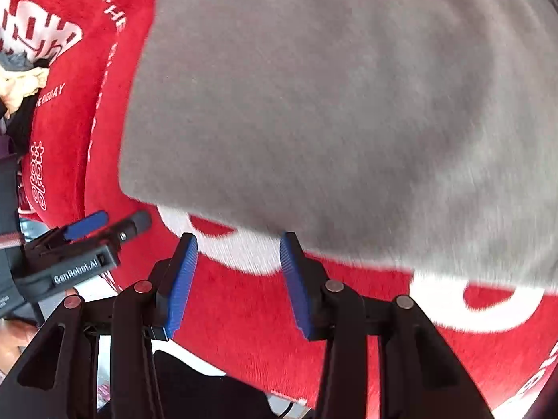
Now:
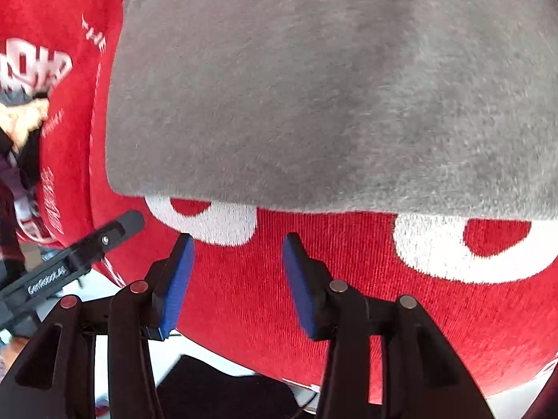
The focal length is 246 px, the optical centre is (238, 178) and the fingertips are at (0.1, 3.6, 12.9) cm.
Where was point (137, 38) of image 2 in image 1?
[176, 33]
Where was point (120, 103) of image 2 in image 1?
[147, 102]
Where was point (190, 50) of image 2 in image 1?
[241, 64]
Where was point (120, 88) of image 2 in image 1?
[149, 85]
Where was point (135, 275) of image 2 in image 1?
[128, 275]
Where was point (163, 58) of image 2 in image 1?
[206, 64]
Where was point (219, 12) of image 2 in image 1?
[280, 31]
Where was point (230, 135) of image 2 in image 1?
[273, 169]
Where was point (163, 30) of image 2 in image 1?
[209, 32]
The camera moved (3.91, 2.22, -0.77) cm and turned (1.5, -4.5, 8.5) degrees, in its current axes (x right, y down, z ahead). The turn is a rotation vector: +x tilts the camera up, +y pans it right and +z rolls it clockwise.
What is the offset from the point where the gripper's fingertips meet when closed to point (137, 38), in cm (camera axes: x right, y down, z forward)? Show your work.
Match in image 1: (176, 33)
Lens distortion: too large to triangulate
Estimated depth ≈ 17.9 cm
Right of the camera ≈ -8.9 cm
Down from the camera ≈ -12.4 cm
From the fingertips = (right, down, depth) − fingertips = (-8.9, -12.4, 17.9) − (0.1, 3.6, 12.9) = (-9.0, -16.0, 5.0) cm
If I closed now, would that point be between the fingertips? no
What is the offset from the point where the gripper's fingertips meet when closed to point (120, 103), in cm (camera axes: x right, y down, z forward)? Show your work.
Match in image 1: (147, 102)
Lens distortion: too large to triangulate
Estimated depth ≈ 19.4 cm
Right of the camera ≈ -10.5 cm
Down from the camera ≈ -6.7 cm
From the fingertips = (right, down, depth) − fingertips = (-10.5, -6.7, 19.4) − (0.1, 3.6, 12.9) = (-10.6, -10.3, 6.5) cm
If I closed now, would that point be between the fingertips? no
